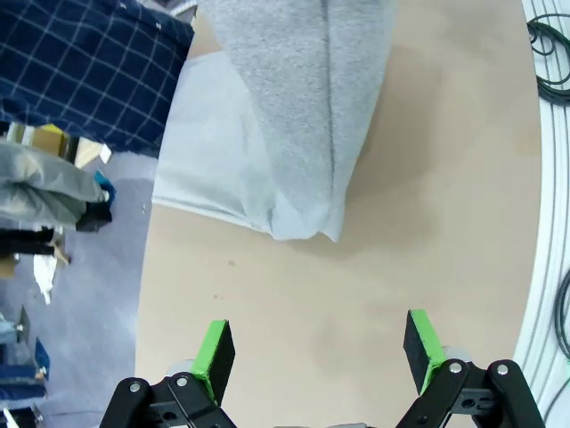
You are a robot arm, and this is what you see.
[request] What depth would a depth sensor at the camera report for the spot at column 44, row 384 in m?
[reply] 2.2
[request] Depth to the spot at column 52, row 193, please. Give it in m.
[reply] 1.7
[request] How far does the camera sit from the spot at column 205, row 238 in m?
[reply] 0.5
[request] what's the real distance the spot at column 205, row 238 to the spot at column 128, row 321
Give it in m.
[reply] 1.6
